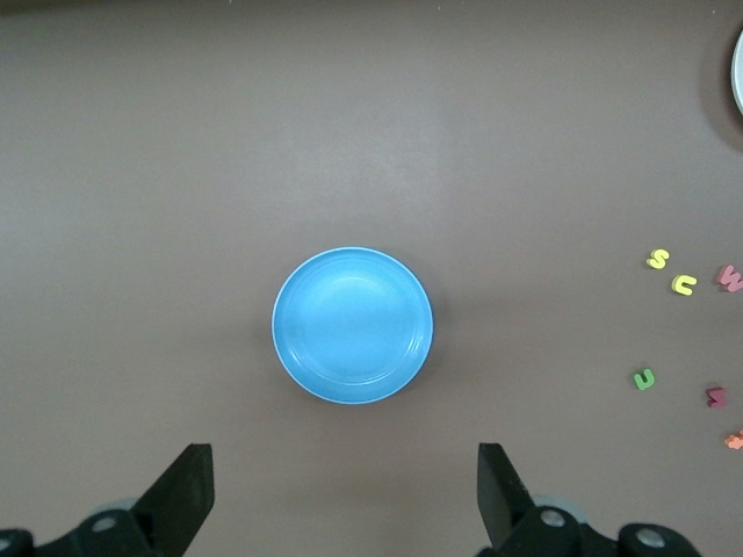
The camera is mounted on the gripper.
I'd like the distance from the camera to the blue plate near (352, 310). In m, please.
=> 0.572 m.
